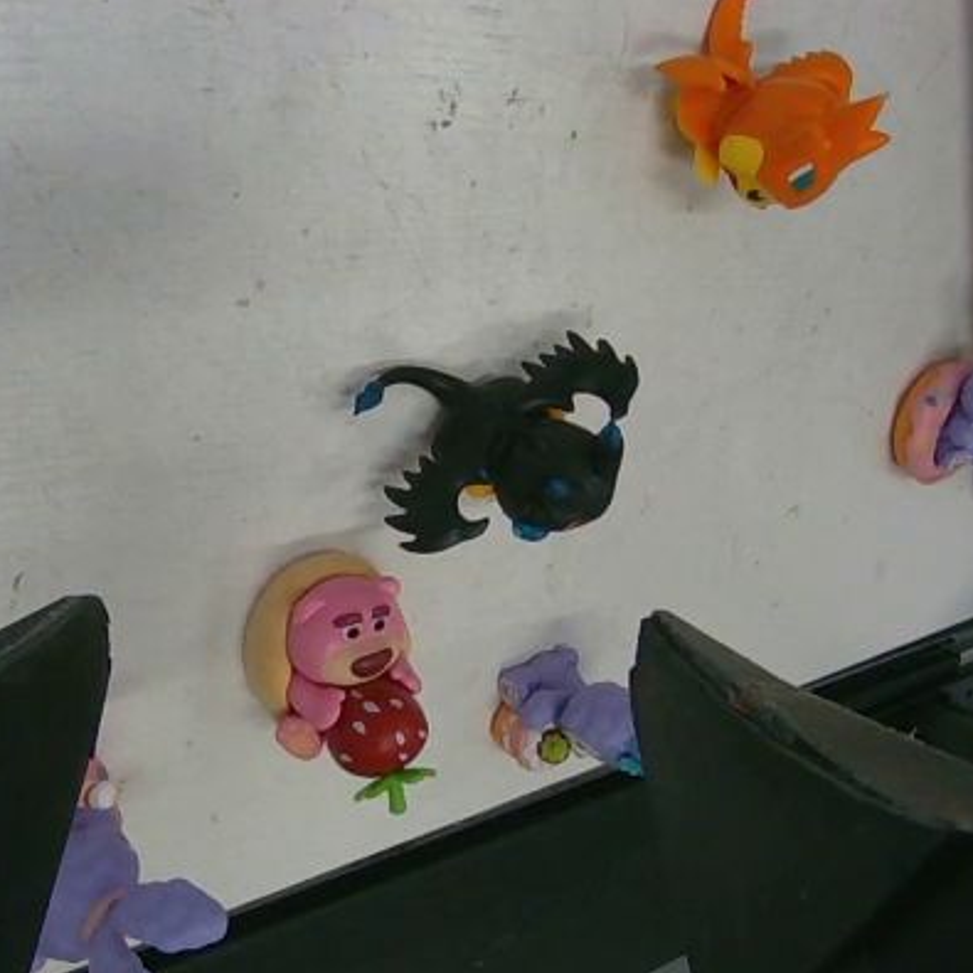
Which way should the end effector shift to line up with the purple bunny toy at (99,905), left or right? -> left
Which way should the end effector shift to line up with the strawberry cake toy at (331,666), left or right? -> left
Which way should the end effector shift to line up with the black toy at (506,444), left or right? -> right
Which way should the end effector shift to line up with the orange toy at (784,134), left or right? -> right
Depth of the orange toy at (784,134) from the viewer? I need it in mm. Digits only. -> 291
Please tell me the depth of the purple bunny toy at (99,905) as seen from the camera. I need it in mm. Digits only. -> 242
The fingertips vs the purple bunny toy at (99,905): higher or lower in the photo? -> higher
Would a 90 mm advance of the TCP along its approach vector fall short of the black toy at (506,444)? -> yes
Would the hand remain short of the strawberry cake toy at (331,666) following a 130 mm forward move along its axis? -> no
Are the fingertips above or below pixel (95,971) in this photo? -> above
